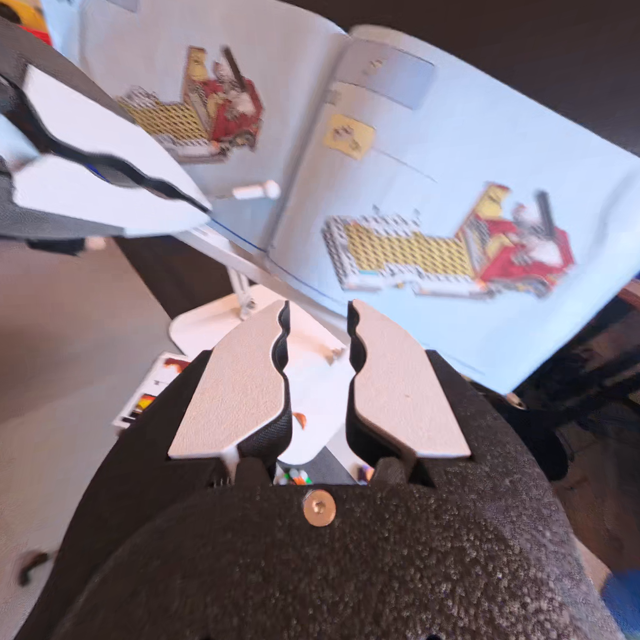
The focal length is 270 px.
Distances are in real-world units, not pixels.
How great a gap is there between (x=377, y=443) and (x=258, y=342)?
5.2cm

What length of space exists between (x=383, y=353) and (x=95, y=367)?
11.83 inches

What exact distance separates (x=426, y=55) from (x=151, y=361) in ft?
1.06

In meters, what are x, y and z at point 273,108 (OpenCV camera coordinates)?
(-0.026, -0.120, 0.152)

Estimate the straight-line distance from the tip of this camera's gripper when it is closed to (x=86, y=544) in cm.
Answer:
11.5

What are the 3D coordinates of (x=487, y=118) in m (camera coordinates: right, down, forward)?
(0.075, -0.090, 0.121)

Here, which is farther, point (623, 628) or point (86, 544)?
point (623, 628)

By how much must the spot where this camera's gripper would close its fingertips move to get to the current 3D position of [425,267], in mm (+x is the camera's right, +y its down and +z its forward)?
(58, -20, 2)

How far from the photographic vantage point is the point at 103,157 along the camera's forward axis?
0.465 feet

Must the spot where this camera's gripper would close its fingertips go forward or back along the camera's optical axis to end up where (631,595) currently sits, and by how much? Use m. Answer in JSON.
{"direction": "forward", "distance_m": 0.091}

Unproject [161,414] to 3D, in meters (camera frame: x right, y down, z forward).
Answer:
(-0.042, 0.025, 0.071)

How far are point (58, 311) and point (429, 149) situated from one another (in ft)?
1.26

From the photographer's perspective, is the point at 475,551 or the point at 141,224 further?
the point at 141,224

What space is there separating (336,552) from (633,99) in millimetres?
177

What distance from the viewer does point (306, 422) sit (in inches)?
11.12

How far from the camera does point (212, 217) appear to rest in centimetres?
18.7

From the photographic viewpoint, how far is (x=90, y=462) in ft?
0.70

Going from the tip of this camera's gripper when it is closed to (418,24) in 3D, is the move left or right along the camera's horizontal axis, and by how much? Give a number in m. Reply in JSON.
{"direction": "right", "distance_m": 0.046}

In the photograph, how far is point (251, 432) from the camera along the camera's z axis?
67mm

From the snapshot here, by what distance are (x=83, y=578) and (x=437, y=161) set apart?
17.8cm

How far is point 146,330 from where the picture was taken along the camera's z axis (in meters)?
0.31

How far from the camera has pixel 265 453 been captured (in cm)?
7.1

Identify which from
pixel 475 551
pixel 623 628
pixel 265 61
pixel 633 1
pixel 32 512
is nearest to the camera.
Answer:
pixel 475 551

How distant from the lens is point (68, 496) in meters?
0.20

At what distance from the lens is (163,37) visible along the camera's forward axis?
169 mm

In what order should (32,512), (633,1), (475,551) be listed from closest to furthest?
(475,551) < (633,1) < (32,512)

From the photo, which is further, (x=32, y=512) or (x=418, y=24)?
(x=32, y=512)
